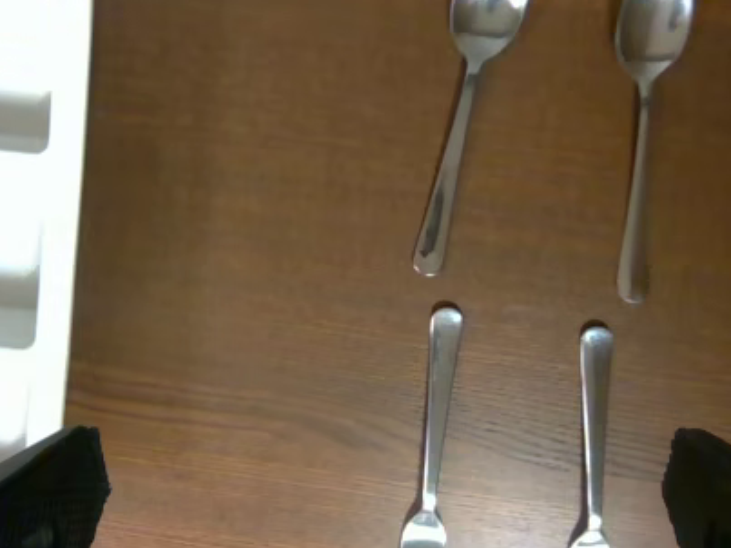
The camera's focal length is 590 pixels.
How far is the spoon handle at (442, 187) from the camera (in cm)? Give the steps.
Physical size ≈ 12.3 cm
Opposite edges: (425, 275), (467, 68)
Apparent size = √((467 - 425)² + (275 - 68)²) = 211 px
Depth = focal length · physical size / apparent size = 590 · 12.3 / 211 = 34.4 cm
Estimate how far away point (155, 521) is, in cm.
35.9
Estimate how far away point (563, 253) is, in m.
0.349
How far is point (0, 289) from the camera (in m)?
0.352
